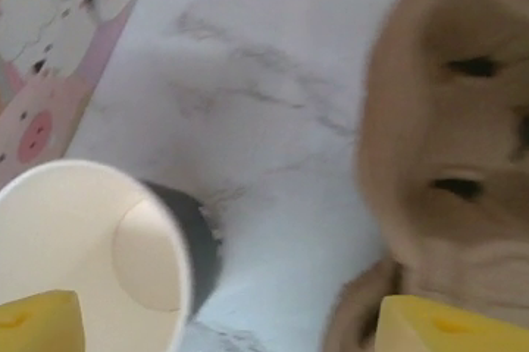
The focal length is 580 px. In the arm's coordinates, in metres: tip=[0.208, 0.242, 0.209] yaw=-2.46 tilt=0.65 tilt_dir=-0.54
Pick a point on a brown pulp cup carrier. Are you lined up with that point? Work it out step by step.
Brown pulp cup carrier: at (516, 138)
Going straight down, the gripper lands at: (335, 231)
Error right in the picture: about 0.076 m
Error up in the picture: about 0.040 m
Picture right, in the arm's axes = (cos(yaw), sin(yaw)) = (cos(-2.46), sin(-2.46)) = (-0.777, -0.630)
Picture up, in the arm's axes = (-sin(yaw), cos(yaw)) = (0.630, -0.777)
Move = error right * picture right + error up * picture up = 0.076 * (-0.777, -0.630) + 0.040 * (0.630, -0.777) = (-0.034, -0.079) m
Goal = tip + move = (0.208, 0.242) + (-0.034, -0.079) = (0.174, 0.163) m
Distance to move = sqrt((-0.034)^2 + (-0.079)^2) = 0.086 m
Lined up (within 0.02 m)? 0.086 >= 0.02, so no
